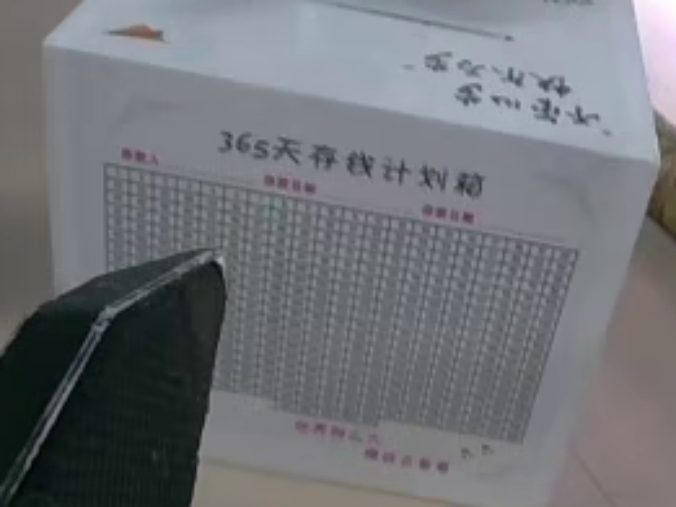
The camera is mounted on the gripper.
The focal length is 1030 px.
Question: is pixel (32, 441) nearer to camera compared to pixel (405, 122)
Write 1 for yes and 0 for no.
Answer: 1

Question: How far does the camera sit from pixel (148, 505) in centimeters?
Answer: Around 8.3 cm

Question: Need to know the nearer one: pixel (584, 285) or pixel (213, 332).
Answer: Pixel (213, 332)

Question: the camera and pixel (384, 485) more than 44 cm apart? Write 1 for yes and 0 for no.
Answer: 0

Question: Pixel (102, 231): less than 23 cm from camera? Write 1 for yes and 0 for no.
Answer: 0

